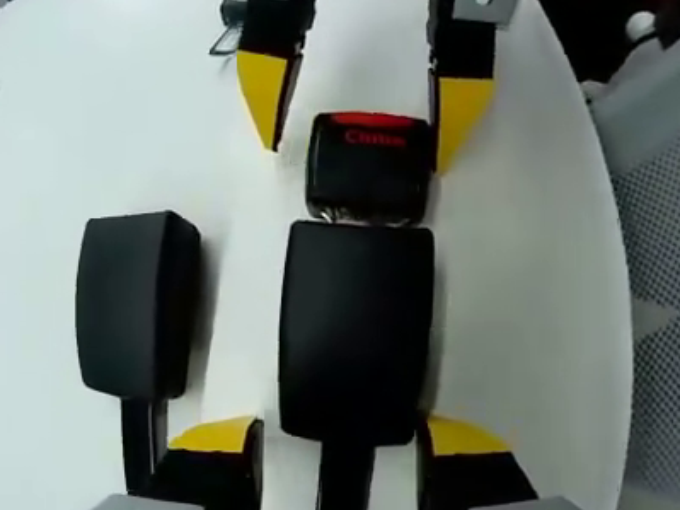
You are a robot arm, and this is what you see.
* **more distant: the spot at (256, 183) or the spot at (172, 362):** the spot at (256, 183)
* **more distant: the spot at (319, 268) or the spot at (379, 57):** the spot at (379, 57)
* **more distant: the spot at (275, 219) or the spot at (397, 234):** the spot at (275, 219)
